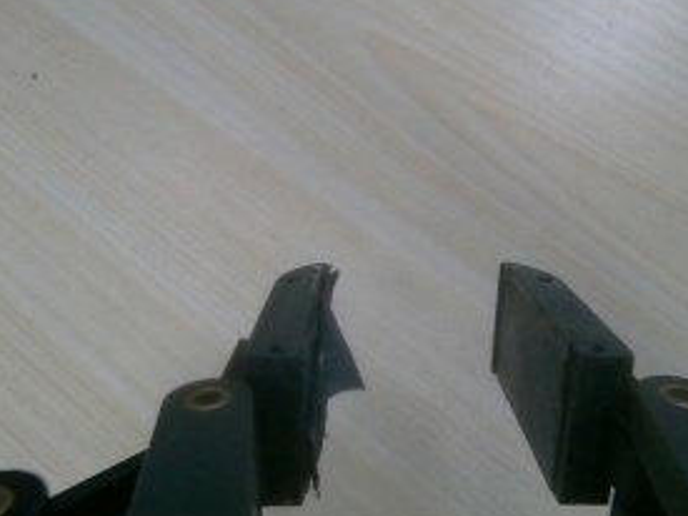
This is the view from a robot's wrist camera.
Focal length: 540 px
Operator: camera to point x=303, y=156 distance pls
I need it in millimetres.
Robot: 188
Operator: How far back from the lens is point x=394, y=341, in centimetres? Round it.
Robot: 16
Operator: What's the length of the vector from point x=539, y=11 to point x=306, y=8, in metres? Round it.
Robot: 0.09
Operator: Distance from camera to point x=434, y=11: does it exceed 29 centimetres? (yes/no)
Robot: No.
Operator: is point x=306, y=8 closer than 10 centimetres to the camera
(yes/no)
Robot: No.
